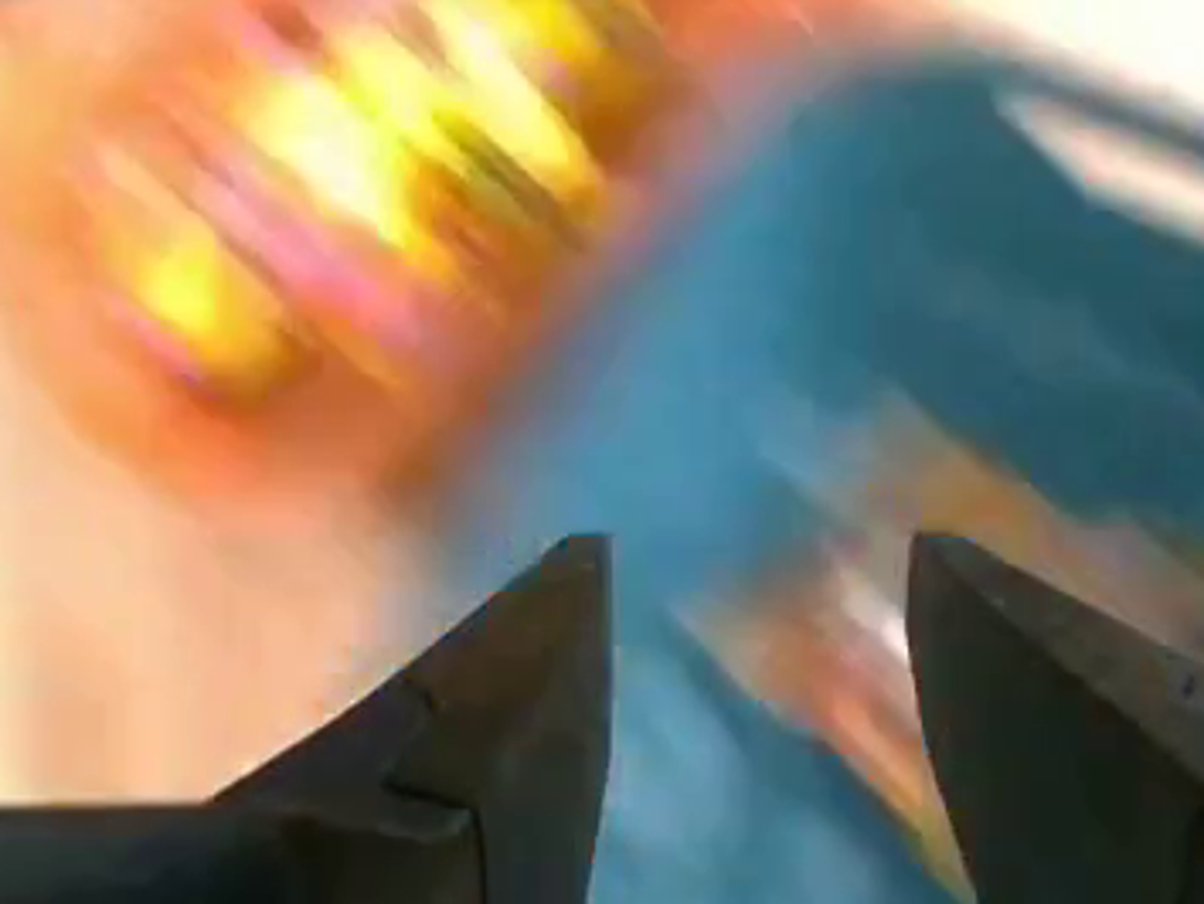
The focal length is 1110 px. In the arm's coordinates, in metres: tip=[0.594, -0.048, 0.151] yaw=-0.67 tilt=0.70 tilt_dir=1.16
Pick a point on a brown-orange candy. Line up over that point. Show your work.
Brown-orange candy: at (838, 640)
Spot straight below the gripper: (849, 672)
Error right in the picture ≈ -0.001 m
Error up in the picture ≈ 0.007 m
Picture right, in the arm's axes = (cos(yaw), sin(yaw)) = (cos(-0.67), sin(-0.67)) = (0.784, -0.621)
Picture up, in the arm's axes = (-sin(yaw), cos(yaw)) = (0.621, 0.784)
Move = error right * picture right + error up * picture up = -0.001 * (0.784, -0.621) + 0.007 * (0.621, 0.784) = (0.004, 0.006) m
Goal = tip + move = (0.594, -0.048) + (0.004, 0.006) = (0.598, -0.042) m
Distance to move = sqrt(0.004^2 + 0.006^2) = 0.007 m
Lined up before moving (within 0.02 m)? 0.007 < 0.02, so yes
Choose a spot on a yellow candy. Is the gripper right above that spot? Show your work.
Yellow candy: at (362, 151)
Spot straight below the gripper: (849, 672)
Error right in the picture ≈ -0.124 m
Error up in the picture ≈ 0.139 m
Picture right, in the arm's axes = (cos(yaw), sin(yaw)) = (cos(-0.67), sin(-0.67)) = (0.784, -0.621)
Picture up, in the arm's axes = (-sin(yaw), cos(yaw)) = (0.621, 0.784)
Move = error right * picture right + error up * picture up = -0.124 * (0.784, -0.621) + 0.139 * (0.621, 0.784) = (-0.011, 0.186) m
Goal = tip + move = (0.594, -0.048) + (-0.011, 0.186) = (0.583, 0.138) m
Distance to move = sqrt((-0.011)^2 + 0.186^2) = 0.186 m
Lined up (within 0.02 m)? 0.186 >= 0.02, so no
